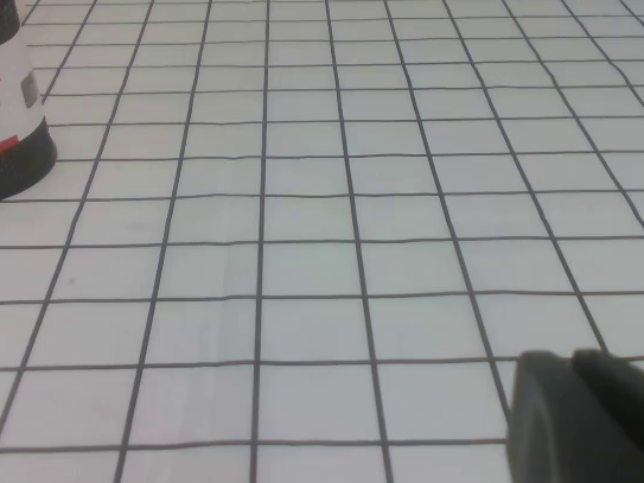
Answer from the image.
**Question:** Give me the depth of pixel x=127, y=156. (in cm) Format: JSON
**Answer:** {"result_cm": 41.0}

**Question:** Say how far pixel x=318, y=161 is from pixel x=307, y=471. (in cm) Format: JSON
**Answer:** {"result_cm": 20.1}

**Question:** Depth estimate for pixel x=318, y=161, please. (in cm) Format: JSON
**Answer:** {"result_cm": 40.7}

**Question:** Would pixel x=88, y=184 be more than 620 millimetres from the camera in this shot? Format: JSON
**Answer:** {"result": false}

